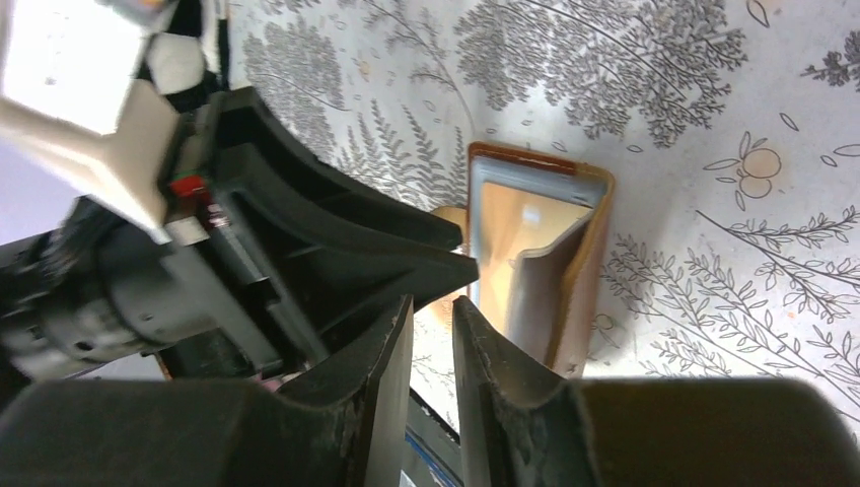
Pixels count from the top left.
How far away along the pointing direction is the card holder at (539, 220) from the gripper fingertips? 47 mm
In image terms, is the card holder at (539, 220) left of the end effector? No
